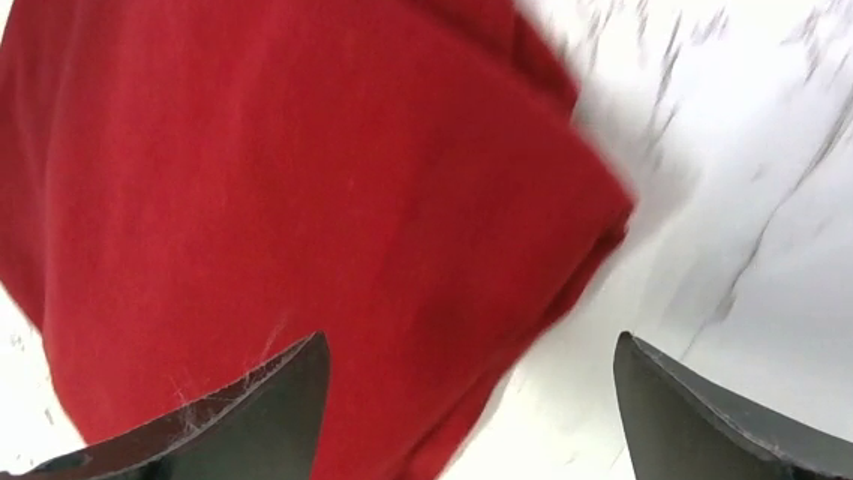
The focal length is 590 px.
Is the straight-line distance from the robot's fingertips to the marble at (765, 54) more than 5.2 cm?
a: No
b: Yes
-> b
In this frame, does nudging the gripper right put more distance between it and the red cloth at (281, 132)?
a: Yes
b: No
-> a
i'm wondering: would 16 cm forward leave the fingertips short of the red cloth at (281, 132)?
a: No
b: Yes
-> a
